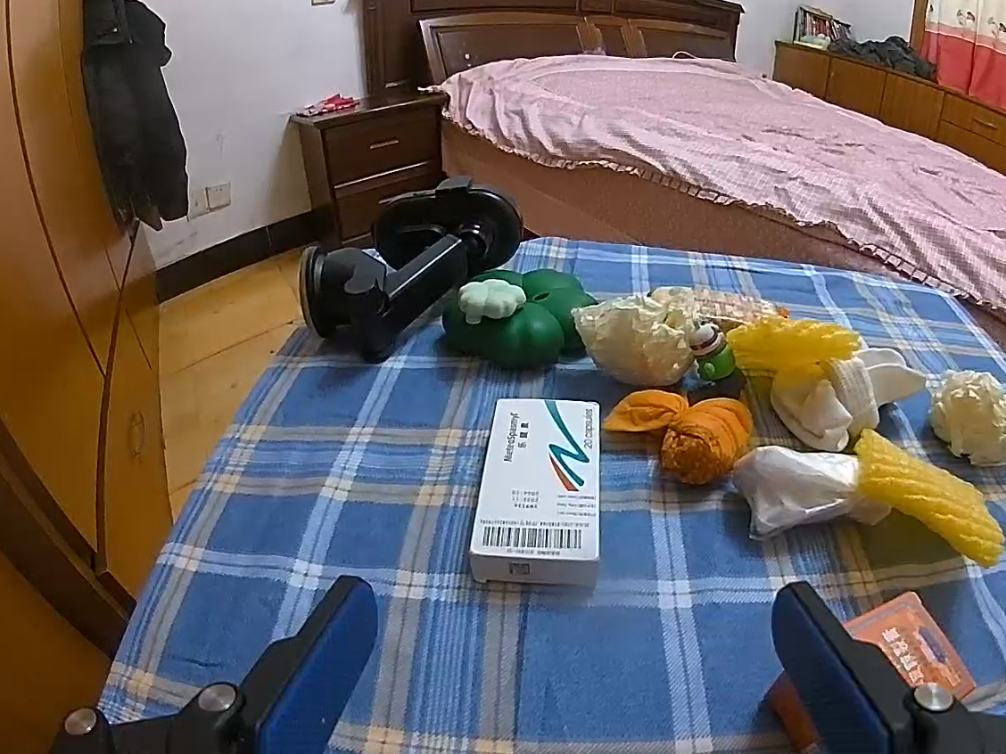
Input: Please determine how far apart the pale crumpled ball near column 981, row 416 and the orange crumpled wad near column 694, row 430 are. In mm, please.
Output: roughly 169 millimeters
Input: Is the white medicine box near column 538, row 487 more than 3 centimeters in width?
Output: yes
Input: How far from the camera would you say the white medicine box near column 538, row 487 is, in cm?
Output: roughly 22.3 centimeters
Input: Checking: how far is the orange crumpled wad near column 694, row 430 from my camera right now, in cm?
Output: roughly 24.0 centimeters
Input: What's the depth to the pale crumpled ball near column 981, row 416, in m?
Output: roughly 0.240 meters
